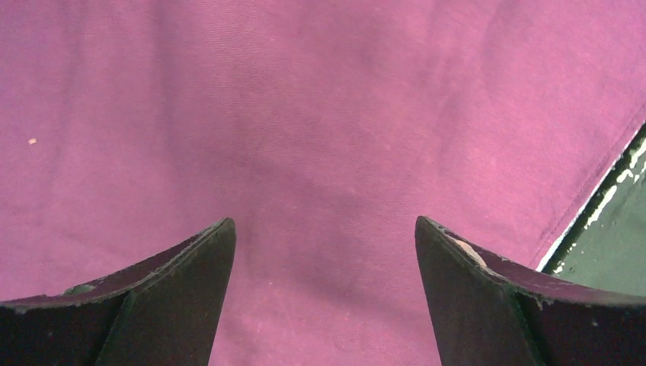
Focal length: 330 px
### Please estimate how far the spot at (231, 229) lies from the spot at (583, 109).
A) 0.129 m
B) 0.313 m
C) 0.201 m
C

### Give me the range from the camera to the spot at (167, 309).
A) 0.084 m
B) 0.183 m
A

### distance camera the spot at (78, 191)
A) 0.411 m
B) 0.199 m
B

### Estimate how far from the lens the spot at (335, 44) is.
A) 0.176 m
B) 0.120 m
A

